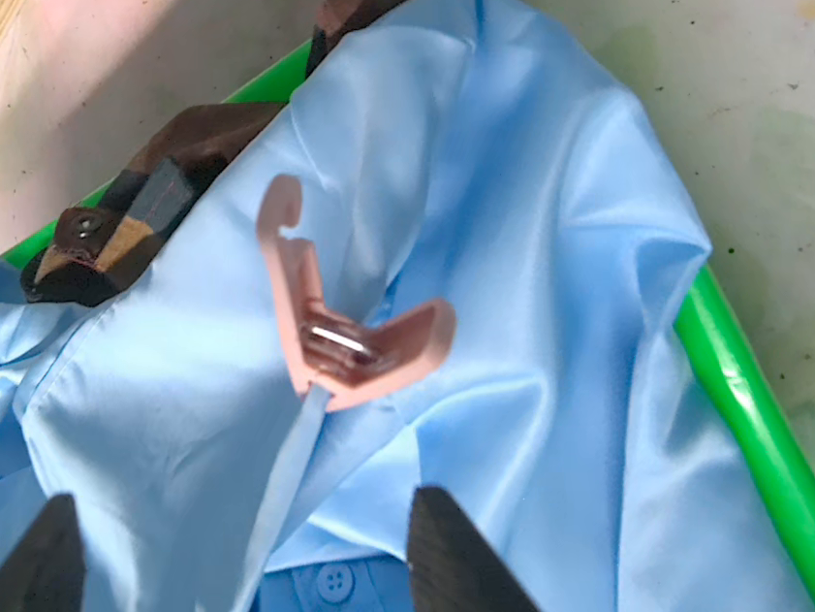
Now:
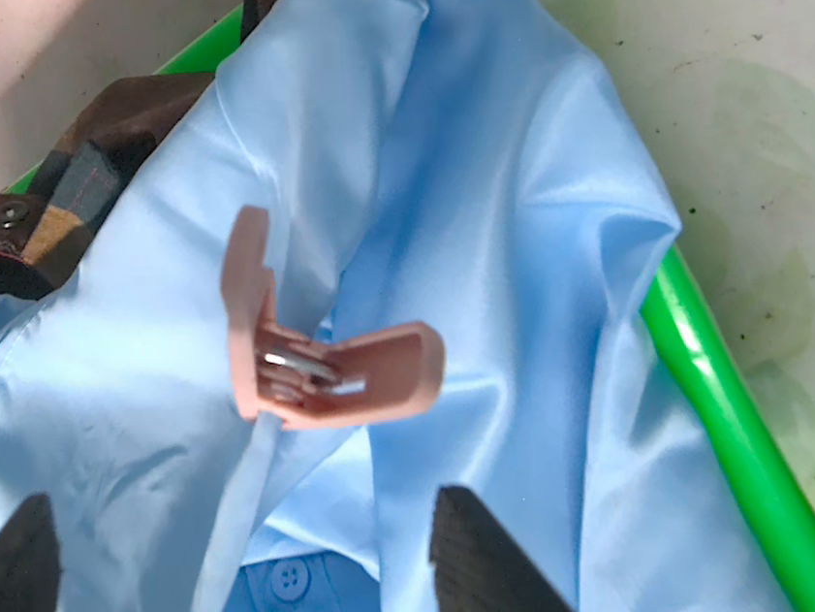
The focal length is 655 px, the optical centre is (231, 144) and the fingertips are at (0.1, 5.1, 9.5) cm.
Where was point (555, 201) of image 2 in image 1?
[595, 223]
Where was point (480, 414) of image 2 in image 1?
[523, 412]
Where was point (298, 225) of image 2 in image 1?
[356, 231]
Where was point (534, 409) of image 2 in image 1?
[575, 416]
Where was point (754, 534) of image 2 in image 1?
[789, 554]
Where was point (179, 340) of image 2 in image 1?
[245, 333]
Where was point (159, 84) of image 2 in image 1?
[229, 112]
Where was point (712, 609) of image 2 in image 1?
out of view
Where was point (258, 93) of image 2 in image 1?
[326, 119]
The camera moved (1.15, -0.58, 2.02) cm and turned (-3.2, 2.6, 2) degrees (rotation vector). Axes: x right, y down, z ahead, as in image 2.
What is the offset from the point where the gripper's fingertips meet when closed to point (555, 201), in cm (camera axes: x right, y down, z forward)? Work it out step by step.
Same point in image 1: (595, 223)
Lens distortion: small, but non-square pixels can throw off triangulation
Depth ≈ 14.8 cm
Right of the camera = (x - centre x) · depth / focal length = (555 - 231) · 14.8 / 655 = 7.3 cm
Down from the camera = (y - centre y) · depth / focal length = (201 - 144) · 14.8 / 655 = 1.3 cm
Offset = (right, down, depth) - fingertips = (7.3, 1.3, 14.8) - (0.1, 5.1, 9.5) = (7.2, -3.8, 5.3) cm
If I closed now, would that point be between the fingertips? no
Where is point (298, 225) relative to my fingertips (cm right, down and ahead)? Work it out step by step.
Same point in image 1: (356, 231)
Lens distortion: small
Without the rotation = (356, 231) rotated by (3.2, -2.6, -2) degrees = (327, 190)
Parallax in y = 190 - 225 = -35 px
Pixels from centre = 190 - 144 = 46 px
Depth = (focal length · move down - pixels from centre · move ahead) / parallax = (655 · (-0.58) - 46 · 2.02) / (-35) = (-379.9 - 92.92) / (-35) = -472.82 / (-35) = 13.5 cm
Right of the camera = (x - centre x) · depth / focal length = (298 - 231) · 13.5 / 655 = 1.4 cm
Down from the camera = (y - centre y) · depth / focal length = (225 - 144) · 13.5 / 655 = 1.7 cm
Offset = (right, down, depth) - fingertips = (1.4, 1.7, 13.5) - (0.1, 5.1, 9.5) = (1.3, -3.4, 4.0) cm
If I closed now, would that point be between the fingertips? no
